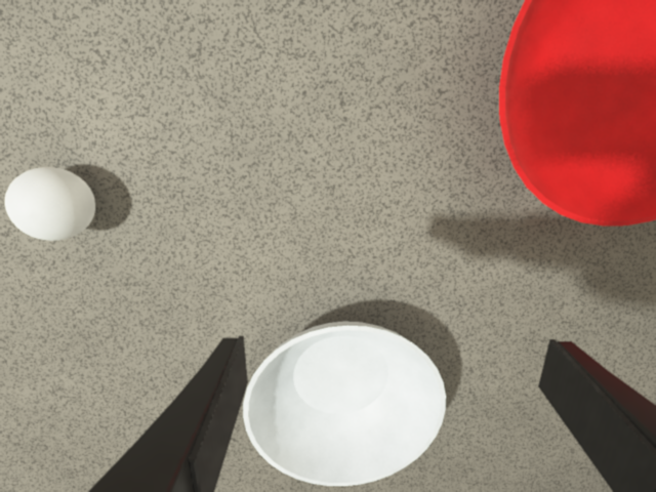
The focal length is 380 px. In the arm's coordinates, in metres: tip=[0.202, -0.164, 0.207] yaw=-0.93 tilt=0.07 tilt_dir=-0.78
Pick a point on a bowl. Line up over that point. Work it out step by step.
Bowl: at (583, 107)
Going straight down, the gripper lands at: (342, 207)
Offset right in the picture: about 0.139 m
Offset up in the picture: about 0.059 m
Picture right, in the arm's axes = (cos(yaw), sin(yaw)) = (cos(-0.93), sin(-0.93)) = (0.598, -0.802)
Picture up, in the arm's axes = (-sin(yaw), cos(yaw)) = (0.802, 0.598)
Move = offset right * picture right + offset up * picture up = 0.139 * (0.598, -0.802) + 0.059 * (0.802, 0.598) = (0.130, -0.076) m
New position = tip + move = (0.202, -0.164) + (0.130, -0.076) = (0.332, -0.240) m
Distance to move = sqrt(0.130^2 + (-0.076)^2) = 0.151 m
Lined up before the move (within 0.02 m)? 0.151 >= 0.02, so no
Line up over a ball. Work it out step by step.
Ball: at (50, 203)
Going straight down, the gripper lands at: (342, 207)
Offset right in the picture: about -0.151 m
Offset up in the picture: about 0.014 m
Picture right, in the arm's axes = (cos(yaw), sin(yaw)) = (cos(-0.93), sin(-0.93)) = (0.598, -0.802)
Picture up, in the arm's axes = (-sin(yaw), cos(yaw)) = (0.802, 0.598)
Move = offset right * picture right + offset up * picture up = -0.151 * (0.598, -0.802) + 0.014 * (0.802, 0.598) = (-0.079, 0.129) m
New position = tip + move = (0.202, -0.164) + (-0.079, 0.129) = (0.123, -0.035) m
Distance to move = sqrt((-0.079)^2 + 0.129^2) = 0.151 m
Lined up before the move (within 0.02 m)? 0.151 >= 0.02, so no
